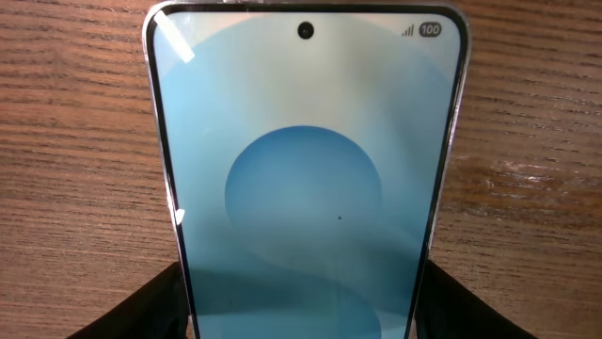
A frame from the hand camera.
Prompt: what is distance of the point at (x=450, y=93) to the camera
(Unit: cm)
Response: 6.9

Prompt: what is distance of the point at (x=324, y=128) to the camera
(Unit: cm)
Response: 7.1

Prompt: what is distance of the point at (x=232, y=23) to the camera
(Unit: cm)
Response: 6.3

Prompt: what is distance of the point at (x=139, y=121) to the camera
(Unit: cm)
Response: 8.0

